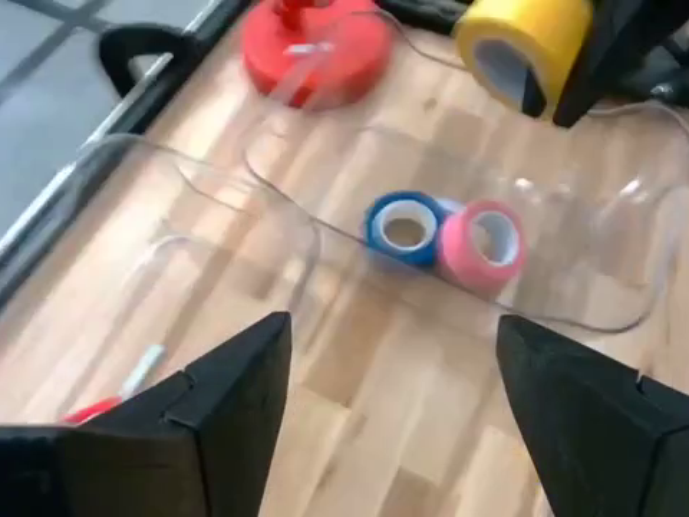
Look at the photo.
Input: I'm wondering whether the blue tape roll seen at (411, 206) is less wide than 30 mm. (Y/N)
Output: N.
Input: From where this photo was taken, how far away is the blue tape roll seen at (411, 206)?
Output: Around 362 mm.
